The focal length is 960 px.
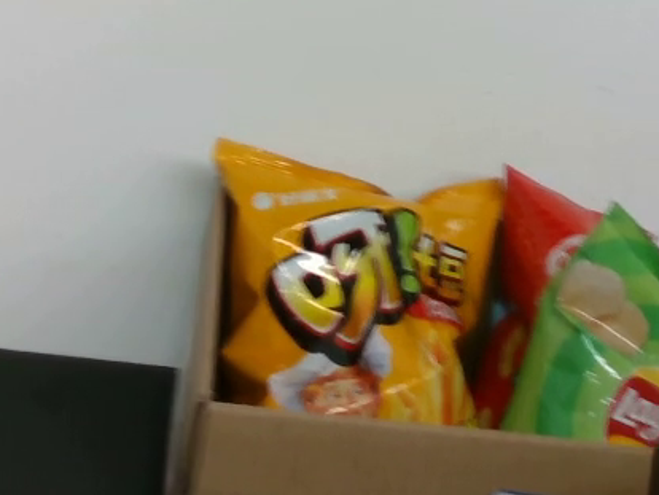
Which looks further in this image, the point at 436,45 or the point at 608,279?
the point at 436,45

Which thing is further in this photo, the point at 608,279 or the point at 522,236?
the point at 522,236

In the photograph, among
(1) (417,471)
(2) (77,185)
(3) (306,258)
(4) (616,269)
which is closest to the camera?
(1) (417,471)

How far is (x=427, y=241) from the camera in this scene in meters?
0.531

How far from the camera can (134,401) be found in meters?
0.623

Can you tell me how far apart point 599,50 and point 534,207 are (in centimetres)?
9.9

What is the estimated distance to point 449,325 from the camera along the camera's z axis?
1.705 ft

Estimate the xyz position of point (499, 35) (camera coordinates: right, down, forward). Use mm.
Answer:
(96, -121, 548)

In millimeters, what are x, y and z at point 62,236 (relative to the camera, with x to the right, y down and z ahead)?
(-166, -7, 606)

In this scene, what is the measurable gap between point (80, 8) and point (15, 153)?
0.099 m

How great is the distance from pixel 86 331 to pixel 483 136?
289 mm

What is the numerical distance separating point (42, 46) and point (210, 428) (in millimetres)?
272

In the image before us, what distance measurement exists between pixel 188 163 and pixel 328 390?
180 millimetres

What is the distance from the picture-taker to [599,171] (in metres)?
0.592

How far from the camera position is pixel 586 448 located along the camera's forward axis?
403 millimetres

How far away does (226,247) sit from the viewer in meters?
0.552

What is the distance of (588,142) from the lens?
0.582 m

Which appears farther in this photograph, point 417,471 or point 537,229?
point 537,229

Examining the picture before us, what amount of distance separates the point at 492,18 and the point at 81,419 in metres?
0.345

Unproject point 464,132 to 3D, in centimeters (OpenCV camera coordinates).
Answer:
(8.1, -6.9, 57.6)

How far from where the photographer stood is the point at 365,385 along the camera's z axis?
0.486 metres

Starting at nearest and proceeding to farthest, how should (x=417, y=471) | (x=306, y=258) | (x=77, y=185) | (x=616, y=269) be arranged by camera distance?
(x=417, y=471) < (x=616, y=269) < (x=306, y=258) < (x=77, y=185)

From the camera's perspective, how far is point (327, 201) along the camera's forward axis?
0.525m
